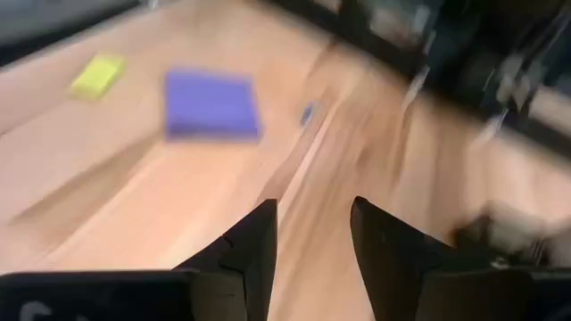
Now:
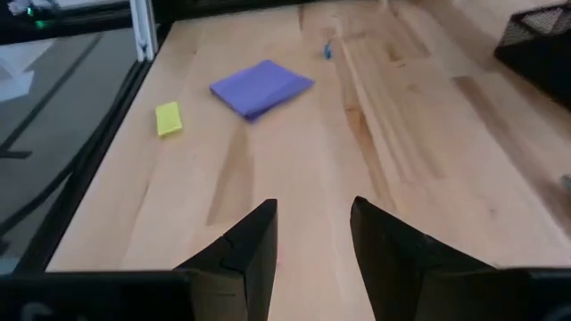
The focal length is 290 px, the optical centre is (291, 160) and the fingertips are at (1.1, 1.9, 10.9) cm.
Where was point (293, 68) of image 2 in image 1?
[263, 107]
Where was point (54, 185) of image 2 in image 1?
out of view
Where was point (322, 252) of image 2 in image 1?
out of view
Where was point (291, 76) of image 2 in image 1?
[249, 115]
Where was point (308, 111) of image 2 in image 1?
[229, 166]
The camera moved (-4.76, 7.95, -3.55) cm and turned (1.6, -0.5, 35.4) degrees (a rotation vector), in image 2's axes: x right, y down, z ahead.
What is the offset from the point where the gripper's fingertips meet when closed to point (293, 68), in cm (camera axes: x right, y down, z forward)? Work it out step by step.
In image 1: (263, 107)
Lens distortion: small
With the camera's turn undone = (263, 107) rotated by (-1.6, 0.5, -35.4) degrees = (243, 140)
Shift in y = 140 - 68 = 72 px
Pixels from centre = 140 - 160 = -20 px
Depth = (focal length * move down - pixels from centre * move ahead) / shift = (290 * 7.95 - (-20) * (-3.55)) / 72 = (2305.5 - 71) / 72 = 2234.5 / 72 = 31.0 cm
Right of the camera = (x - centre x) * depth / focal length = (293 - 291) * 31.0 / 290 = 0.2 cm
Down from the camera = (y - centre y) * depth / focal length = (68 - 160) * 31.0 / 290 = -9.8 cm
Offset = (right, down, depth) - fingertips = (0.2, -9.8, 31.0) - (1.1, 1.9, 10.9) = (-0.9, -11.7, 20.1) cm
Between the fingers? no
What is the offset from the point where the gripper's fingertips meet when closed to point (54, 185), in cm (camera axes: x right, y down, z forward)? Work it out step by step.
In image 1: out of view, so can't triangulate
Depth by eye: about 21.9 cm
Right of the camera: about -18.2 cm
Down from the camera: about 1.9 cm
Offset = (right, down, depth) - fingertips = (-18.2, 1.9, 21.9) - (1.1, 1.9, 10.9) = (-19.3, 0.0, 11.0) cm
Between the fingers? no
